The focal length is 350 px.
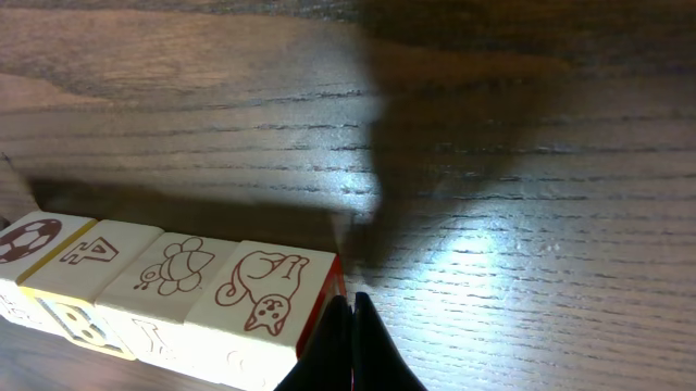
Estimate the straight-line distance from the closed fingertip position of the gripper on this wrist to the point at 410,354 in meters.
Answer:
0.035

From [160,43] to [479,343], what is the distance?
0.113 m

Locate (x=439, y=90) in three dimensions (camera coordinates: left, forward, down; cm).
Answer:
(-1.7, 6.4, -1.9)

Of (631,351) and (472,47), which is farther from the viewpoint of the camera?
(631,351)

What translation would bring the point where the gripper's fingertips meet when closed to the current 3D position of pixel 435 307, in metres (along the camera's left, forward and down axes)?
(-0.026, 0.004, -0.003)

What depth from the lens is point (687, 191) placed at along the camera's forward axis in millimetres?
62

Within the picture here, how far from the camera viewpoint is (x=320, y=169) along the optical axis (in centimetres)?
8.3

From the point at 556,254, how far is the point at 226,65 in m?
0.082

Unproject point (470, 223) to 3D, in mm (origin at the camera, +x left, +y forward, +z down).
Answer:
(-28, 79, 7)

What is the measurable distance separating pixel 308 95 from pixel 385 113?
0.016 metres

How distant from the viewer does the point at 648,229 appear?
6.7 centimetres

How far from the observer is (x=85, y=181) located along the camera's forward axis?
0.373 ft

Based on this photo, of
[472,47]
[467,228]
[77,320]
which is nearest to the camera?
[472,47]

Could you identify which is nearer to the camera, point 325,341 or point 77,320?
point 325,341

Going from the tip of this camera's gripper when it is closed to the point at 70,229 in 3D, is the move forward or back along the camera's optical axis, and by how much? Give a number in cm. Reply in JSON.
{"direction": "forward", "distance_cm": 2.0}

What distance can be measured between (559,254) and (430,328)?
0.147ft

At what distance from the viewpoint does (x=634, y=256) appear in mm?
72

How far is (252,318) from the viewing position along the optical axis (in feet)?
0.270

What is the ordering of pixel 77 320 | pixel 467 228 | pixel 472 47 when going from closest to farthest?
pixel 472 47
pixel 467 228
pixel 77 320

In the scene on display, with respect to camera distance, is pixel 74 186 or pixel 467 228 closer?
pixel 467 228

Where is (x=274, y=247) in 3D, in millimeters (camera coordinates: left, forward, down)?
(20, 101, 15)

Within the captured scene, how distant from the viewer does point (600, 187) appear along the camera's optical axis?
0.066 meters

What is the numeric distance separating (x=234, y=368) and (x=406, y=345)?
0.177 feet

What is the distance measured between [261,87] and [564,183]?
6.4 centimetres

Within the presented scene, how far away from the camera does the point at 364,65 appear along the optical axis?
6.6 centimetres

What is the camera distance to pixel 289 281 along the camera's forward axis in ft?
0.295

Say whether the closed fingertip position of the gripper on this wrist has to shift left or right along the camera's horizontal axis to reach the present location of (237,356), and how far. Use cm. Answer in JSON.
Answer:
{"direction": "left", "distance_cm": 2.6}
